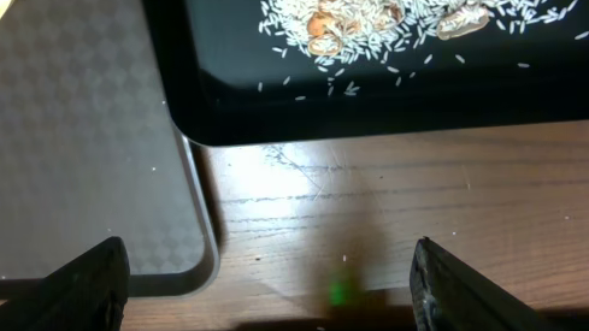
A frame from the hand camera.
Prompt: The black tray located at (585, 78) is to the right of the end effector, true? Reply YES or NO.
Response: YES

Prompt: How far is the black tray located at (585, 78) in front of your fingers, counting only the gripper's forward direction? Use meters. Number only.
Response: 0.15

